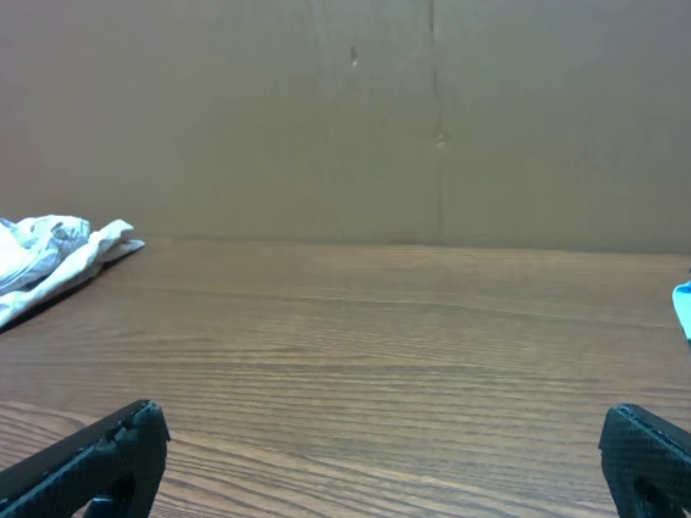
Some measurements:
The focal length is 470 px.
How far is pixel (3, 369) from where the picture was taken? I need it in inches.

19.3

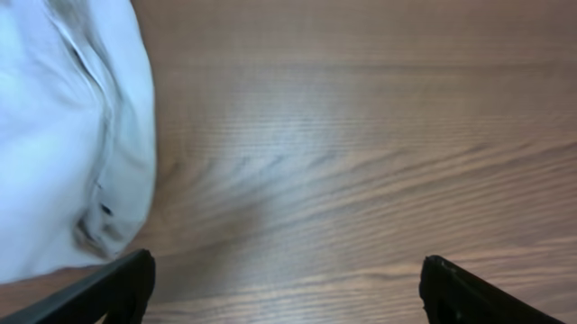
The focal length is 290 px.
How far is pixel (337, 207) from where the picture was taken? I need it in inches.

11.5

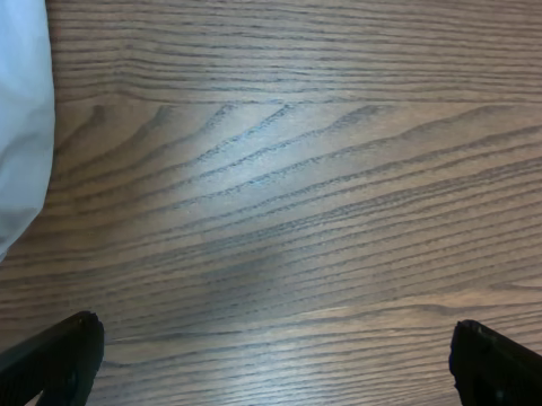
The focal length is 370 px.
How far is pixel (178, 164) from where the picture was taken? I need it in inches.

7.5

